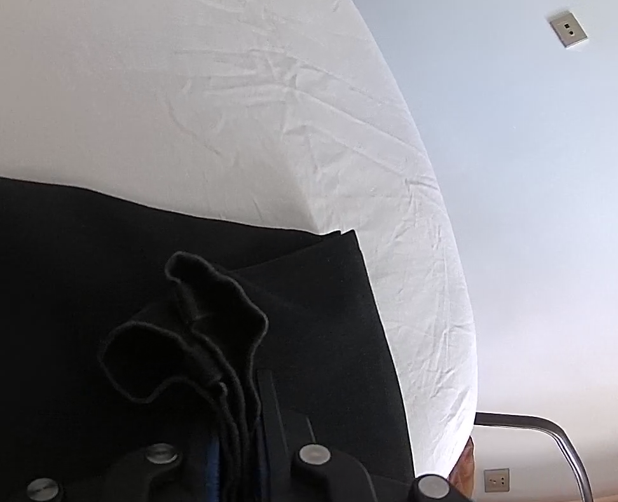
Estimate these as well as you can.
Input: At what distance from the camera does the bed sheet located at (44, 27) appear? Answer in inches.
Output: 5.5
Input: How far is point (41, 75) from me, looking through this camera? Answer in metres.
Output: 0.135
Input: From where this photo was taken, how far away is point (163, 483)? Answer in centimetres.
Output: 6.8
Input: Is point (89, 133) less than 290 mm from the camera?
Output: Yes
